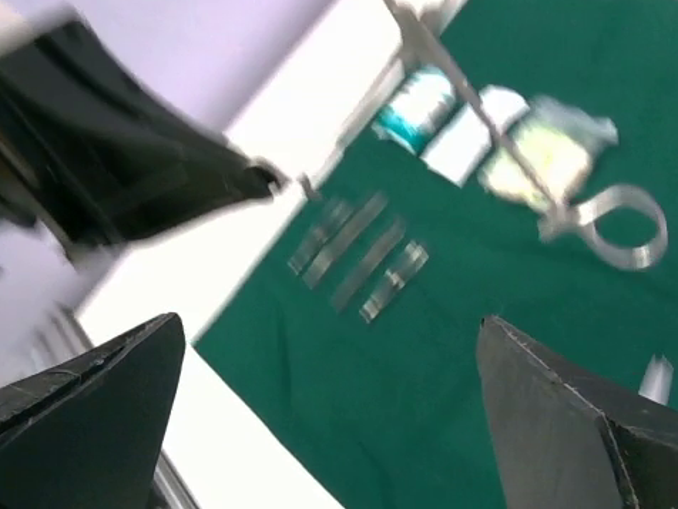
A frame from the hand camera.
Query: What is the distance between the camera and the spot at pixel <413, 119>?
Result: about 24.4 in
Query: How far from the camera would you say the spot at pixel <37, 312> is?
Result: about 32.4 in
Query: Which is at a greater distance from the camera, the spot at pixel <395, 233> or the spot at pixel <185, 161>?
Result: the spot at pixel <395, 233>
